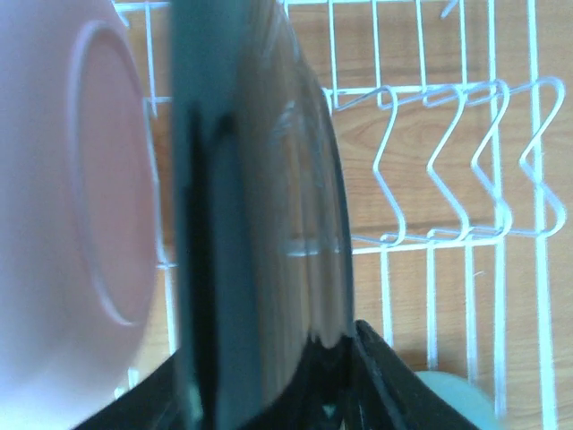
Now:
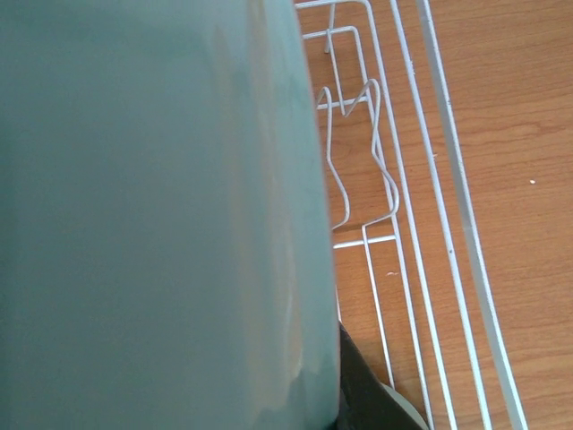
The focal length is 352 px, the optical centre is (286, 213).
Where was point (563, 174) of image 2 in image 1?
out of view
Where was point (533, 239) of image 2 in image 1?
out of view
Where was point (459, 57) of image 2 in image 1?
out of view
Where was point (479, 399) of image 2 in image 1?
[541, 395]
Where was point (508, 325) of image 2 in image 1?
out of view
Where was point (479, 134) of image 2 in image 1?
out of view
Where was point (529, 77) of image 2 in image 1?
out of view
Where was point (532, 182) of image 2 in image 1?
out of view
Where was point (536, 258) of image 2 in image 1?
out of view
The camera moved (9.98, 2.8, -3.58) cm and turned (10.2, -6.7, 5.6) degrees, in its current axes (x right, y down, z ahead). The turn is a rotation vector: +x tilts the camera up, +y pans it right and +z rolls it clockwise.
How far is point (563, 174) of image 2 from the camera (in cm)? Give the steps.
Match in image 1: out of view, so can't triangulate
Estimated depth ≈ 27.0 cm
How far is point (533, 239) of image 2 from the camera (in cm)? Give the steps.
Match in image 1: out of view, so can't triangulate
Estimated depth ≈ 26.4 cm
